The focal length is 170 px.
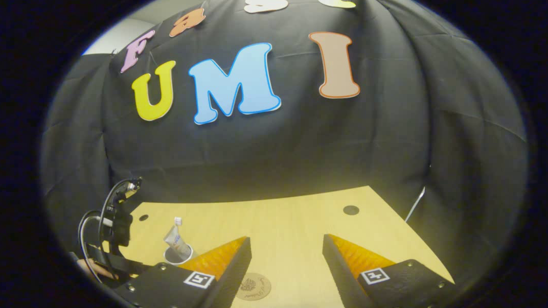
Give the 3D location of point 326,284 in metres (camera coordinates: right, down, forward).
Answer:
(0.100, 0.291, 0.213)

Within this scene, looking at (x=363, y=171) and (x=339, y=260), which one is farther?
(x=363, y=171)

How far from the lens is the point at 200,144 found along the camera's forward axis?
635 millimetres

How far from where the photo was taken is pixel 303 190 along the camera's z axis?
619mm

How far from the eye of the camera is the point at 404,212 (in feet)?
1.774

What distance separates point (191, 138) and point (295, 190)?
0.497 meters

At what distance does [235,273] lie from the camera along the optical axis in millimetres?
84

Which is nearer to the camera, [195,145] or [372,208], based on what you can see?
[372,208]

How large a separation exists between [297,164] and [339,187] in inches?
8.03

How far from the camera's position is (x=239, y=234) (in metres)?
0.418

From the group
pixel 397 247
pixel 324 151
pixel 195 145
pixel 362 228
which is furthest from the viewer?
pixel 195 145

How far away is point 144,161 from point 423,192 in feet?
4.398

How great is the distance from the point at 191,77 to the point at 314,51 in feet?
1.655

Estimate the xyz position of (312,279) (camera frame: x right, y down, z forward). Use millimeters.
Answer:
(75, 288, 234)

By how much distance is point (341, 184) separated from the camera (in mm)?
598

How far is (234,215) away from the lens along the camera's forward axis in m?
0.528

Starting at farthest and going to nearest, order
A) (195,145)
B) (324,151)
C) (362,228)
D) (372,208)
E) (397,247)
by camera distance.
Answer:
(195,145)
(324,151)
(372,208)
(362,228)
(397,247)

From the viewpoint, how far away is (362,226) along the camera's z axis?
0.381 metres

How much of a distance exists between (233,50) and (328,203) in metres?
0.761

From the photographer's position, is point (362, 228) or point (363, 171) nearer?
point (362, 228)

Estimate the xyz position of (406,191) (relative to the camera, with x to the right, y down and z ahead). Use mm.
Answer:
(570, 170, 521)

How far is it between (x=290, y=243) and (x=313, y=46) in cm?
73.0

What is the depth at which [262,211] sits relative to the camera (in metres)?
0.540
